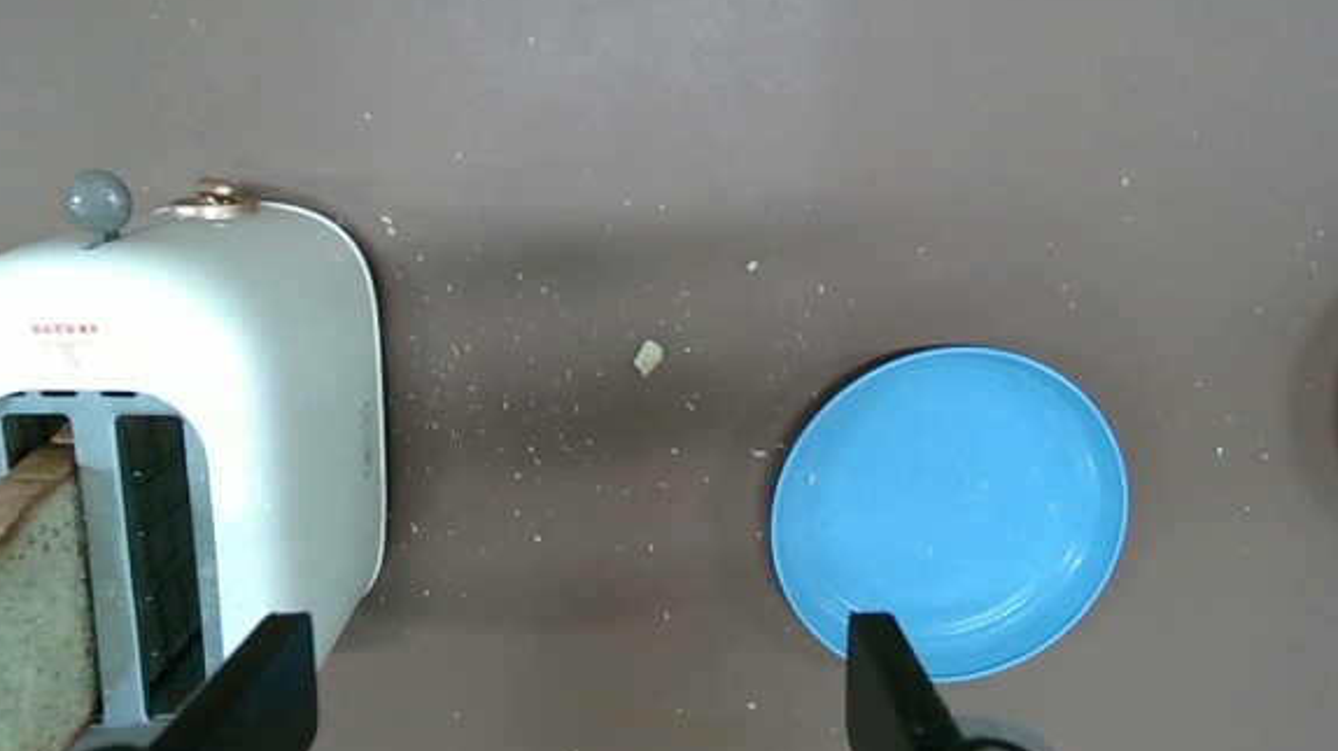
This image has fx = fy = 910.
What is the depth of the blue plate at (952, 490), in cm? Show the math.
Real span ~ 19.4 cm
Opposite edges: (785, 466), (1118, 555)
Apparent span = sqrt((1118 - 785)**2 + (555 - 466)**2) = 345 px
Distance from the camera = focal length * real span / apparent span = 910 * 19.4 / 345 = 51.2 cm
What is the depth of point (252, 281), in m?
0.35
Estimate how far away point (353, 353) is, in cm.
43.4
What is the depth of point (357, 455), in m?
0.44
